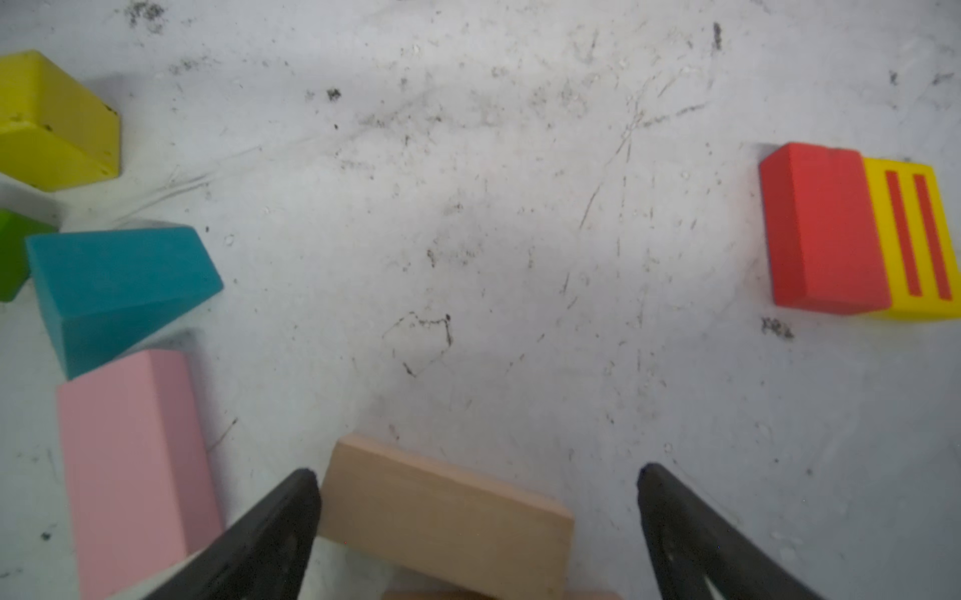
(1) If you average the pixel positions of the red block at 822,228 and the pink block at 131,456, is the result to the left or right of the pink block at 131,456?
Solution: Right.
(2) If a person has spotted the red block at 822,228, is looking leftward in the picture the right advice for finding the pink block at 131,456?
Solution: Yes.
(3) Does a push to the right in the image carry the tan bar at 441,513 away from or toward the teal wedge at 113,281?
Solution: Away from.
(4) Which way could the teal wedge at 113,281 slide in the image and risk hitting the tan bar at 441,513, right or left?
Solution: Right.
(5) If this image loads line by line from the top down, which of the red block at 822,228 or the tan bar at 441,513 appears on screen first?
Solution: The red block.
